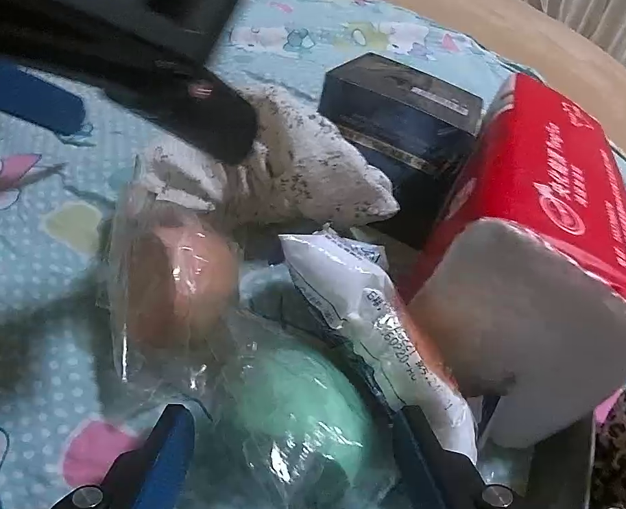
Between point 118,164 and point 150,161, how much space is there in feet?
0.199

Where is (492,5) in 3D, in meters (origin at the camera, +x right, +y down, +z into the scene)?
(0.455, -0.646, 0.873)

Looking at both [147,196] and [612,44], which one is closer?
[147,196]

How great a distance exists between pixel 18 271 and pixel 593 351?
0.206 meters

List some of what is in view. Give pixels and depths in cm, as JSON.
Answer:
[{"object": "tan ball", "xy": [175, 287], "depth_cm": 11.4}, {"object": "bagged green ball", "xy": [306, 418], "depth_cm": 9.8}, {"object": "white plastic packet", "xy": [374, 315], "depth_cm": 11.2}, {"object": "cloth", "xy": [299, 164], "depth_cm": 14.4}]

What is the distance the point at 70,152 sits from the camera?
19.1 cm

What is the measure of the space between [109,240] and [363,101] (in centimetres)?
12.8

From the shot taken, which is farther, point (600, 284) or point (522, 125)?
point (522, 125)

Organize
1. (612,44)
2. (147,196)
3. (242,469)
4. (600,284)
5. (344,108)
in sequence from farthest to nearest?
(612,44), (344,108), (147,196), (242,469), (600,284)

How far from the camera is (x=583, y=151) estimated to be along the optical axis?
153 millimetres

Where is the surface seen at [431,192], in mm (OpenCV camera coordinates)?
(56, -30, 195)

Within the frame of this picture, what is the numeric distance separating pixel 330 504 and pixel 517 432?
8.2 centimetres

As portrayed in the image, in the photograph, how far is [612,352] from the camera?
9.8 cm

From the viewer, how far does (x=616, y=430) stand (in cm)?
12.5

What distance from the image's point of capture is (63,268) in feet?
0.489

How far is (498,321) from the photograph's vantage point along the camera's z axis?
4.40 inches

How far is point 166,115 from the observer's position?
8.9 cm

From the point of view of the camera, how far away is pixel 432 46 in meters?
0.446
